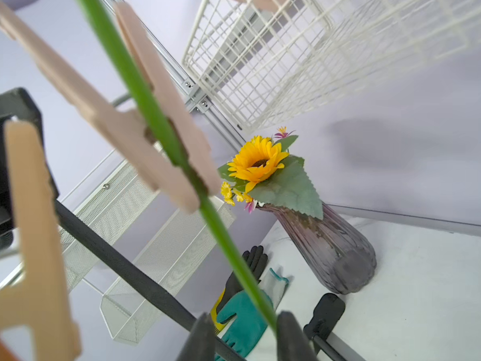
forward fingertip travel left to the purple vase at pixel (x=320, y=238):
26cm.
the purple vase at pixel (x=320, y=238) lateral position vs fingertips:
12cm right.
